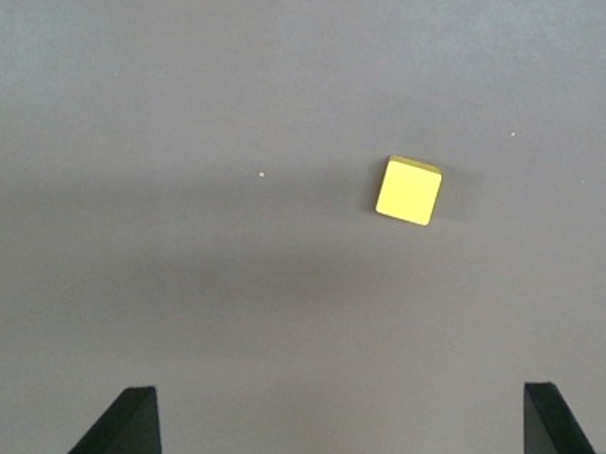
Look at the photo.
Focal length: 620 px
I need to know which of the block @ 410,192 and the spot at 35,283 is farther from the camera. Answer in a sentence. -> Comparing the block @ 410,192 with the spot at 35,283, the object at greater depth is the spot at 35,283.
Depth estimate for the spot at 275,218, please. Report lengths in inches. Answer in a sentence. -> The camera is separated from the spot at 275,218 by 24.6in.
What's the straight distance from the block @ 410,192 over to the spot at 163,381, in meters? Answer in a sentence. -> Measured in 3D, the distance from the block @ 410,192 to the spot at 163,381 is 0.337m.
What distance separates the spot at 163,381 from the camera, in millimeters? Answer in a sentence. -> The camera is separated from the spot at 163,381 by 688mm.
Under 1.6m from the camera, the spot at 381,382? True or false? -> True.
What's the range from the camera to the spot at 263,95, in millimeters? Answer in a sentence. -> From the viewpoint of this photo, the spot at 263,95 is 597mm away.
